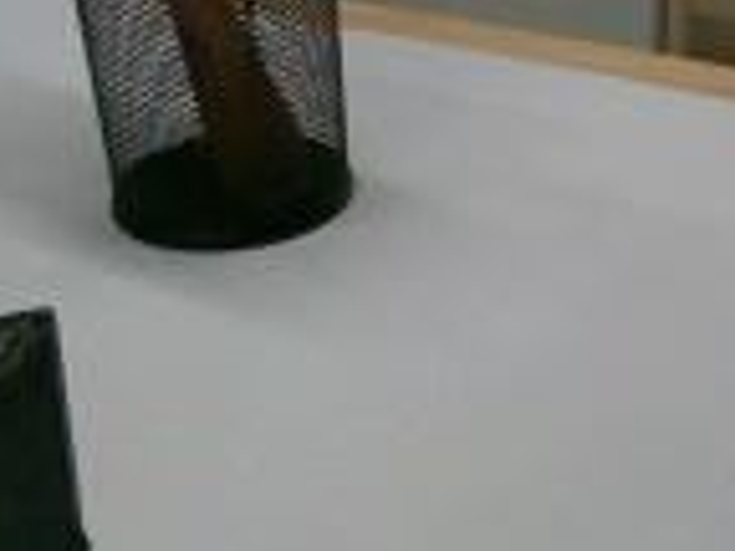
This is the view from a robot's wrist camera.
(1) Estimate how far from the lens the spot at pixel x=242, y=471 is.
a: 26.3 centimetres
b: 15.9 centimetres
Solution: a
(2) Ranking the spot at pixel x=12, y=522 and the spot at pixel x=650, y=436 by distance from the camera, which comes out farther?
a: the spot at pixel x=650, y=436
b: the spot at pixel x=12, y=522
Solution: a
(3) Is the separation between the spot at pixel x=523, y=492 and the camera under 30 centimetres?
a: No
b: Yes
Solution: b
